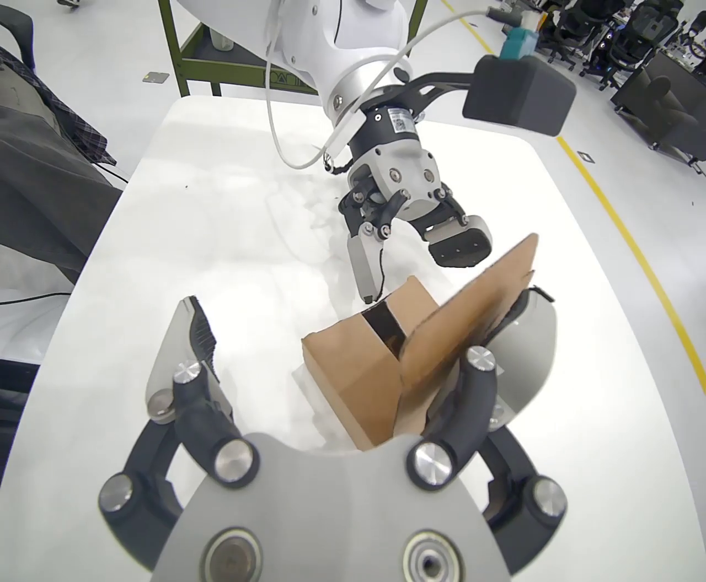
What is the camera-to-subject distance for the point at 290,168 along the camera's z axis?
337 mm

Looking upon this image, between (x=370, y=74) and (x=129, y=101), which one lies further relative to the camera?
(x=129, y=101)

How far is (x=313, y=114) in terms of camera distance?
1.307ft

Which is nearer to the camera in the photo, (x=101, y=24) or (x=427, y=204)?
(x=427, y=204)

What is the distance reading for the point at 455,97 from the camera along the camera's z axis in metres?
1.819

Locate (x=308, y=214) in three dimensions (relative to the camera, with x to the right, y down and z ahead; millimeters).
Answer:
(-38, -80, 306)

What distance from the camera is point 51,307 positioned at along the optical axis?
0.440 metres

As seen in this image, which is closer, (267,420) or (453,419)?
(453,419)

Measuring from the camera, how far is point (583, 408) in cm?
24.0

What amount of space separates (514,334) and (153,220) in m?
0.332

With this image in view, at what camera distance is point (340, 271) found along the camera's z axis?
0.276 meters

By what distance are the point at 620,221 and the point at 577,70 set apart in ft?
9.560

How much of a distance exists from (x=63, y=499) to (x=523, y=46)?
390mm

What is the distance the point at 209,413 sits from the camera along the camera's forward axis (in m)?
0.072

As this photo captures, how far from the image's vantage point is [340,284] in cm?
26.9

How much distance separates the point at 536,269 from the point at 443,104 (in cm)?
190.9

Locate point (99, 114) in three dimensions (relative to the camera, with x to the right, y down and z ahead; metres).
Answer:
(-1.118, -0.788, 1.155)

